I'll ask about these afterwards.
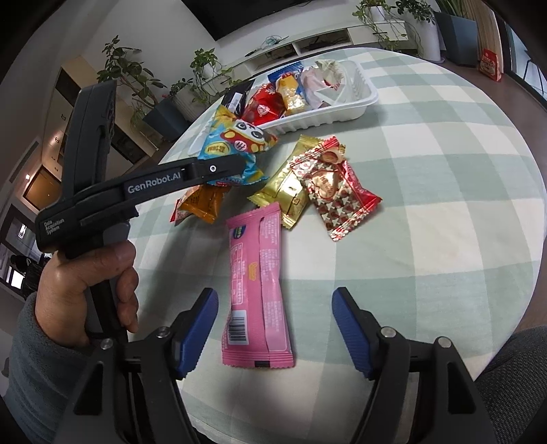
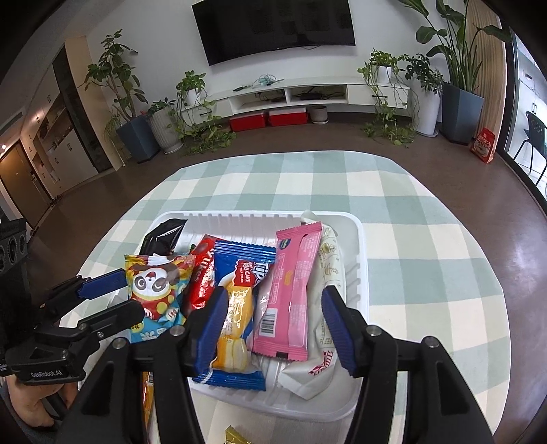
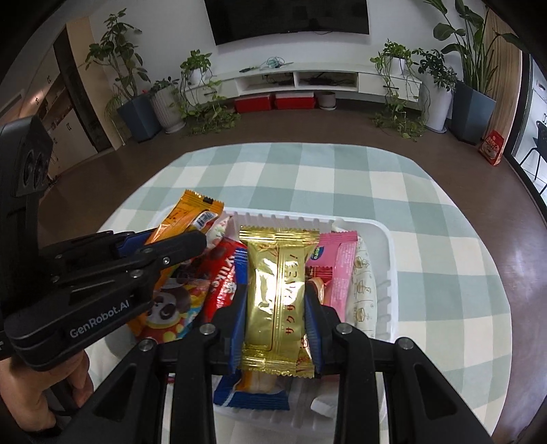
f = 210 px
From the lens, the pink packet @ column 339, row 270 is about six inches away.
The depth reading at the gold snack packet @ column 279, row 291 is four inches.
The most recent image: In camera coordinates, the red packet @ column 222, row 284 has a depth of six inches.
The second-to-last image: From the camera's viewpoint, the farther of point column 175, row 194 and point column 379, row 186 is point column 175, row 194.
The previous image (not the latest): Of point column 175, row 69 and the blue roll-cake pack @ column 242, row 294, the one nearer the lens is the blue roll-cake pack @ column 242, row 294.
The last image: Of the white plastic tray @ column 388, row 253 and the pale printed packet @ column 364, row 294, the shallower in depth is the pale printed packet.
